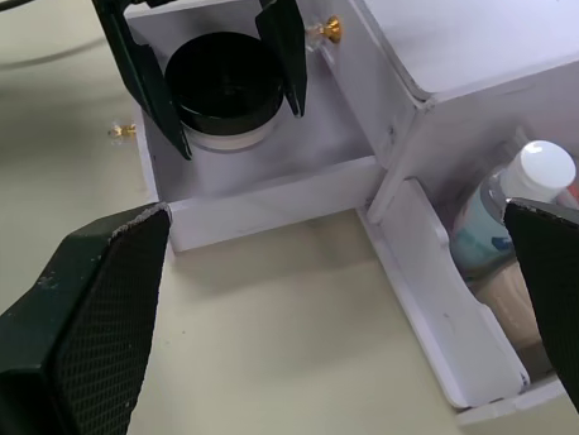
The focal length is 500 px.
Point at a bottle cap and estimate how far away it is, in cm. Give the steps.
Location: (541, 170)
Endpoints: (518, 156), (556, 194)
Size in pixels = sqrt((556 - 518)**2 + (194 - 156)**2) = 54 px
Actual size ~ 2.0 cm
Depth = focal length * actual size / size in pixels = 500 * 2.0 / 54 = 18.5 cm
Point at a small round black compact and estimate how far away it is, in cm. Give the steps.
Location: (224, 75)
Endpoints: (209, 34), (249, 146)
Size in pixels = sqrt((249 - 209)**2 + (146 - 34)**2) = 119 px
Actual size ~ 7.1 cm
Depth = focal length * actual size / size in pixels = 500 * 7.1 / 119 = 29.8 cm
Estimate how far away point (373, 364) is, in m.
0.263
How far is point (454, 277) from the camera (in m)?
0.228
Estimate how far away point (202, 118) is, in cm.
27.3
